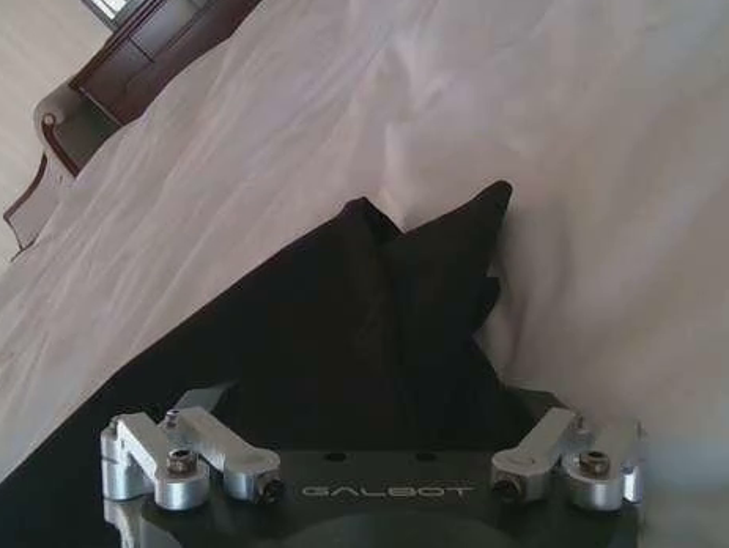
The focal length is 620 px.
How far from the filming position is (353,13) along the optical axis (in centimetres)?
66.6

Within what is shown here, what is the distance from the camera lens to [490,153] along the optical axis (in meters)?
0.286

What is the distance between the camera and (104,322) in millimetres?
506

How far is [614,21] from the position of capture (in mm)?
280

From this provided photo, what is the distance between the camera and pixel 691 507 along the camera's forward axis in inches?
5.32

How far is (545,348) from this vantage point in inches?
7.53

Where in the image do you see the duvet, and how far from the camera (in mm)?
[595,111], 251 mm

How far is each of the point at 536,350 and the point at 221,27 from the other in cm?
306.5

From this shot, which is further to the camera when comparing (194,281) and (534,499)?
(194,281)

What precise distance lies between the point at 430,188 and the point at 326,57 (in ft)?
1.234

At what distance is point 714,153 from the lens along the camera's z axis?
0.197 m

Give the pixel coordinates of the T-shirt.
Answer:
(314, 348)

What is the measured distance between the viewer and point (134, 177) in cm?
89.2

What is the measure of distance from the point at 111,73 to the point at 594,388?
128.59 inches

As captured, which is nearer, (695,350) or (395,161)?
(695,350)

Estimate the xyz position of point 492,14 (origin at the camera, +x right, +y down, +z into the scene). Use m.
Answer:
(0.075, -0.153, 0.363)

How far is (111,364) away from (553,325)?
349mm

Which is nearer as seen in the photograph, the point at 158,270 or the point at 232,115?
the point at 158,270

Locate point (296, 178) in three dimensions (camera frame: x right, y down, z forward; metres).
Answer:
(-0.050, -0.069, 0.445)
